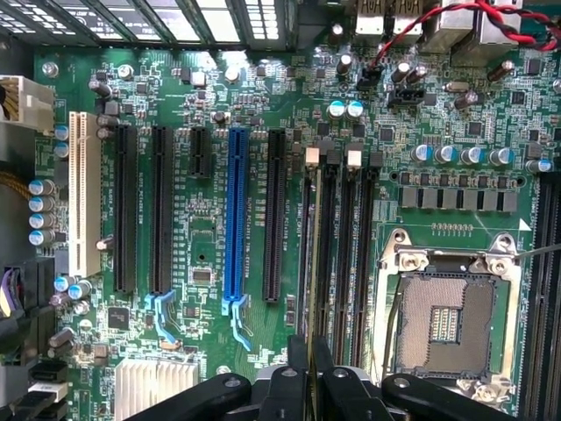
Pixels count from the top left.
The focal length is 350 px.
Quick one: depth of the ram at [310, 263]?
A) 40cm B) 19cm
Answer: B
How far away does the spot at [74, 199] sit from the point where this was shot?
A) 29cm B) 18cm C) 48cm
Answer: B
The spot at [244, 189] from the ram at [310, 263], distance?
A) 12cm B) 5cm C) 18cm D) 8cm
Answer: B
From the camera, how far is the spot at [44, 131]?
A) 19cm B) 9cm
Answer: A
What is the distance between the spot at [44, 131] and the spot at [301, 185], measured point to point?
A) 9cm B) 14cm C) 6cm
Answer: B
How far into the scene is the spot at [310, 15], counting from the camera?
A) 17cm B) 32cm
Answer: A
What's the 3D distance the spot at [74, 199] to the spot at [48, 50]?
A) 17cm B) 35cm C) 9cm
Answer: C
What is the distance between the camera and the spot at [244, 189]?
A) 18cm B) 12cm
Answer: A
